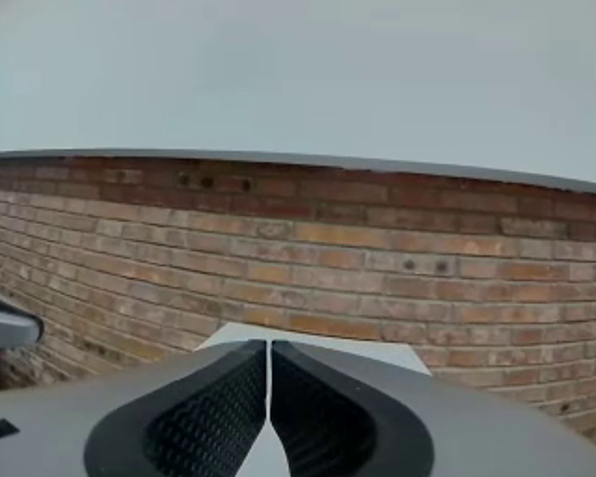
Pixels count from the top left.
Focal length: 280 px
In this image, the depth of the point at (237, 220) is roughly 30.8 inches.
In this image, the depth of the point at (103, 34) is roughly 27.0 inches.
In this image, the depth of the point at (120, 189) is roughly 32.6 inches.
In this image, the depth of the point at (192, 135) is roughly 25.4 inches.
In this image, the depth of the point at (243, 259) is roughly 30.6 inches.
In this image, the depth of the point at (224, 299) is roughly 30.8 inches.
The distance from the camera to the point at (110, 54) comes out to 26.7 inches.
